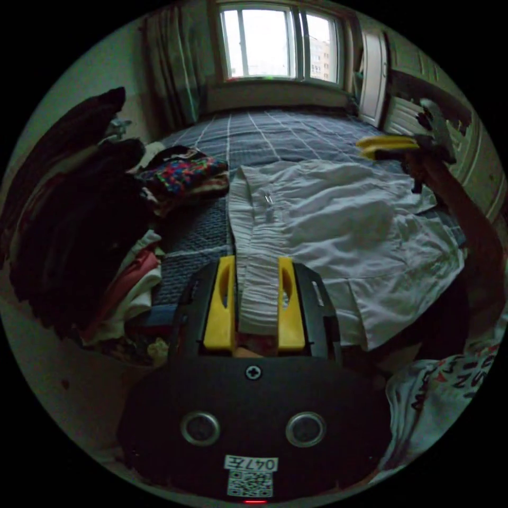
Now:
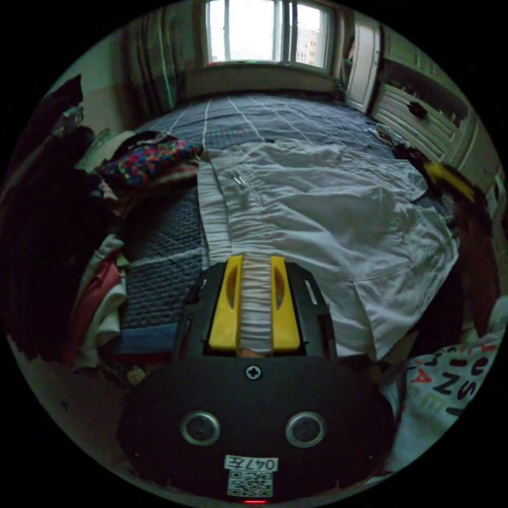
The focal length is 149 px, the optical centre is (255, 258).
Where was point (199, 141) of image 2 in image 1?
[224, 157]
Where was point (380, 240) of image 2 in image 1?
[377, 245]
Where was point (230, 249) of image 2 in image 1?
[248, 249]
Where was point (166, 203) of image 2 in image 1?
[198, 209]
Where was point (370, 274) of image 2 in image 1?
[364, 273]
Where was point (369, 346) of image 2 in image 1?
[361, 337]
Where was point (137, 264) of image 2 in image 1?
[172, 255]
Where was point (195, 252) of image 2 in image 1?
[222, 248]
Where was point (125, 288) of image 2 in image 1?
[160, 272]
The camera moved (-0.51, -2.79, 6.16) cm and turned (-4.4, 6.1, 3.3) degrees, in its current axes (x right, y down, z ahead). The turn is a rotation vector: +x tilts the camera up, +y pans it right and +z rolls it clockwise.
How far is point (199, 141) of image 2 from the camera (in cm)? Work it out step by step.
Same point in image 1: (224, 157)
Lens distortion: too large to triangulate
Depth by eye ≈ 42.1 cm
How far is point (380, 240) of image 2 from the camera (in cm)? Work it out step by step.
Same point in image 1: (377, 245)
Lens distortion: too large to triangulate
Depth by eye ≈ 24.3 cm
